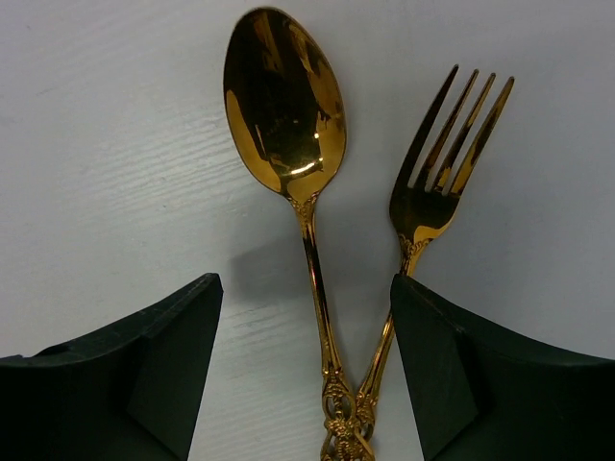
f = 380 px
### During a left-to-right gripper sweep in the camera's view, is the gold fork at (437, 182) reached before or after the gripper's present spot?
after

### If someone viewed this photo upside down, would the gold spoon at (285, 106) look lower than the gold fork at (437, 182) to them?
yes

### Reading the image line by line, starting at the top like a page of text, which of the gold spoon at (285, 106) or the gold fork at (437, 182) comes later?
the gold fork

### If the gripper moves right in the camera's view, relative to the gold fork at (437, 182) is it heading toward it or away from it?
toward it

